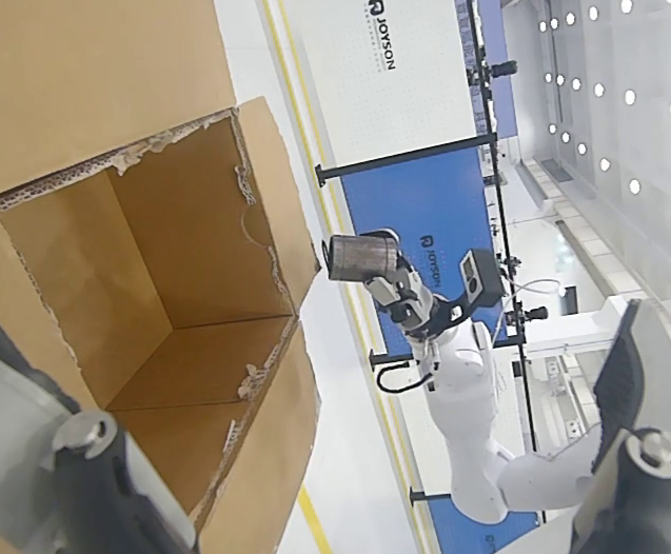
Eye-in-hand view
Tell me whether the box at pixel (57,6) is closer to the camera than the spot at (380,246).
yes
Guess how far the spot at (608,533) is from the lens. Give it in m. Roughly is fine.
0.07 meters
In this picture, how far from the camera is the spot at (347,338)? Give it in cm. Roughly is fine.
349 centimeters
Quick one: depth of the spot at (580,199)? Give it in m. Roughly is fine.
7.64 meters
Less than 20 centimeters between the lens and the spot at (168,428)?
no
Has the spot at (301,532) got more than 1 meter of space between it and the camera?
yes
